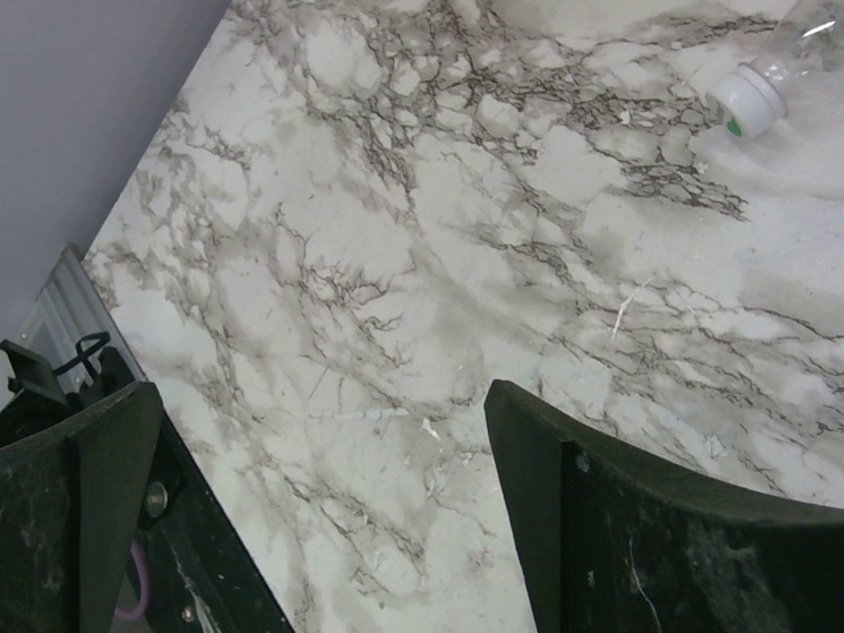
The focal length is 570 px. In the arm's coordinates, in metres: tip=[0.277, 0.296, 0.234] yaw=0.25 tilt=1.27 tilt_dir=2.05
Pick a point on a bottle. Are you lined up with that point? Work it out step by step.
Bottle: at (832, 46)
Spot straight below the gripper: (567, 451)
Gap right in the image ≈ 0.157 m
Gap up in the image ≈ 0.186 m
Image right, in the arm's axes = (cos(yaw), sin(yaw)) = (cos(0.25), sin(0.25)) = (0.969, 0.247)
Image up, in the arm's axes = (-sin(yaw), cos(yaw)) = (-0.247, 0.969)
Move = gap right × image right + gap up × image up = 0.157 × (0.969, 0.247) + 0.186 × (-0.247, 0.969) = (0.106, 0.219) m
Target = tip + move = (0.277, 0.296) + (0.106, 0.219) = (0.383, 0.515) m
Length of the move = √(0.106² + 0.219²) = 0.243 m
Lined up (within 0.02 m)? 0.243 ≥ 0.02, so no
